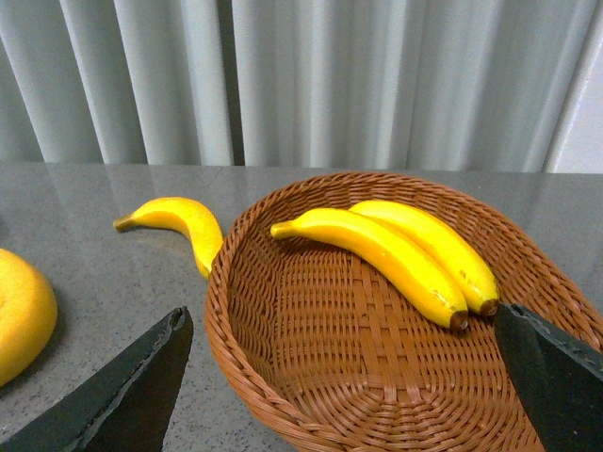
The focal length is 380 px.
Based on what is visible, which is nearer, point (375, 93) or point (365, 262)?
point (365, 262)

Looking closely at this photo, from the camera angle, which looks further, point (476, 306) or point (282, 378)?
point (476, 306)

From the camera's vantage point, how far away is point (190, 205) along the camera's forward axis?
43.2 centimetres

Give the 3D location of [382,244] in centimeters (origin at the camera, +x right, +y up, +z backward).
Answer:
(7.2, -1.2, -34.0)

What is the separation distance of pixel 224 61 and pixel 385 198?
13.94 inches

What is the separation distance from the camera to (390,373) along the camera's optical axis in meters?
0.262

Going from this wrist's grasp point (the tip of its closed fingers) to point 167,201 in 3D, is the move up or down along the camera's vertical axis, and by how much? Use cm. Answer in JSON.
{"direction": "up", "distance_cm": 5.8}

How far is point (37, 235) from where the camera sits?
17.65 inches

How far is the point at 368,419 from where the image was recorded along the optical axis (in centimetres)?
23.1

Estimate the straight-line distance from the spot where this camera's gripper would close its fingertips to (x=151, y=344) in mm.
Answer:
45

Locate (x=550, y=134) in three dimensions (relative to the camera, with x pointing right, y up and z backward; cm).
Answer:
(40.8, 15.8, -61.0)

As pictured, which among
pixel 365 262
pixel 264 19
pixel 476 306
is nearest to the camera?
pixel 476 306

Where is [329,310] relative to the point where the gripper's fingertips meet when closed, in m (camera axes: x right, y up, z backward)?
(0.015, -0.045, -0.216)

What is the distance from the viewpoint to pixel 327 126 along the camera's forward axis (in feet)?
2.035

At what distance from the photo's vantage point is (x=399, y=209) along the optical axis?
0.388m

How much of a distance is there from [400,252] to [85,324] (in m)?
0.278

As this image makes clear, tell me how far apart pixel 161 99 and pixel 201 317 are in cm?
44.5

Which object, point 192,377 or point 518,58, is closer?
point 192,377

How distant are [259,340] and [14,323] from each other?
0.579 ft

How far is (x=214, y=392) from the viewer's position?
10.26 inches

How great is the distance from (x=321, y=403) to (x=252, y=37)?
1.694 feet

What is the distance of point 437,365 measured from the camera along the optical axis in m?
0.267

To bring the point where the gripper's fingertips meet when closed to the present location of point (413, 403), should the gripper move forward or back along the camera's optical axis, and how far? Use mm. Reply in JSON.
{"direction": "forward", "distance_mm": 141}

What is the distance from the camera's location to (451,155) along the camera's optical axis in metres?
0.642

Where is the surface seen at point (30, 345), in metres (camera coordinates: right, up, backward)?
(-0.198, -0.084, -0.271)

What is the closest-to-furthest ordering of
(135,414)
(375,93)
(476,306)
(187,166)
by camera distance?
(135,414)
(476,306)
(375,93)
(187,166)

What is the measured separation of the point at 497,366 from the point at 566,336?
0.017 meters
